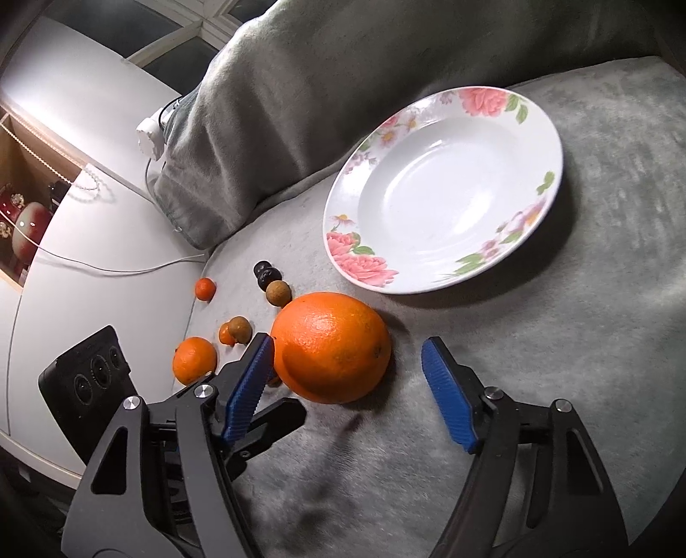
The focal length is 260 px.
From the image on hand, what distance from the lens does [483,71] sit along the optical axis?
16.8 centimetres

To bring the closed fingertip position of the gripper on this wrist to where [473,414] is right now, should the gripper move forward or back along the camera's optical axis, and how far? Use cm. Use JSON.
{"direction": "back", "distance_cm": 6.7}

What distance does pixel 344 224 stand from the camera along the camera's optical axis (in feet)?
0.66

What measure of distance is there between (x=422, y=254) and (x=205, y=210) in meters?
0.43

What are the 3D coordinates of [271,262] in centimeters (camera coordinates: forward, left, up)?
(30.9, 8.9, 1.0)

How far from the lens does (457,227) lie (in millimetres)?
149

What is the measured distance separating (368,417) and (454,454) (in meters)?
0.06

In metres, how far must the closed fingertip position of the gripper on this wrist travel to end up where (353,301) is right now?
0.02

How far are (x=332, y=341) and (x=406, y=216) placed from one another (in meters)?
0.11

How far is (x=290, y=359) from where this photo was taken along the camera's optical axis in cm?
12.6

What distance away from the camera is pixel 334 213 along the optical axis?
8.18 inches

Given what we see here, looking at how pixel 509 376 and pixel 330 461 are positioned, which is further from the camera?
pixel 330 461

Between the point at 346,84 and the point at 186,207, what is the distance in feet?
1.24

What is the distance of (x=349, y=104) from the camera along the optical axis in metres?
0.23

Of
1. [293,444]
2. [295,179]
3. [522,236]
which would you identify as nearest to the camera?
[522,236]

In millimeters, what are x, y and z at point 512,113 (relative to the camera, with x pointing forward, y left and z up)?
(127, -112, 105)

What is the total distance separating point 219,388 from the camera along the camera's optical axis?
7.6 centimetres

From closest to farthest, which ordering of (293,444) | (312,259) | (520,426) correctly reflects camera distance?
(520,426) < (293,444) < (312,259)

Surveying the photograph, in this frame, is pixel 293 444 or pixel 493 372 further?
pixel 293 444

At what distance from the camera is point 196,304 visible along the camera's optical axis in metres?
0.47

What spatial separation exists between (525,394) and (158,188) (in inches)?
22.87

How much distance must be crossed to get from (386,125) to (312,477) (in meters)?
0.29

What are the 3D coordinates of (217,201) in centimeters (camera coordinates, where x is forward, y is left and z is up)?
(39.8, 21.6, 11.6)

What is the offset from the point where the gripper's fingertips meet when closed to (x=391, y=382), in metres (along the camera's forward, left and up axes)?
(0.008, -0.025, -0.026)

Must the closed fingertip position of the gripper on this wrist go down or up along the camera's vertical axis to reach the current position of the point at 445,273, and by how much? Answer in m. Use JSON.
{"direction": "up", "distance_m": 0.035}

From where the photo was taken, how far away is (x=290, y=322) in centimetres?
13.3
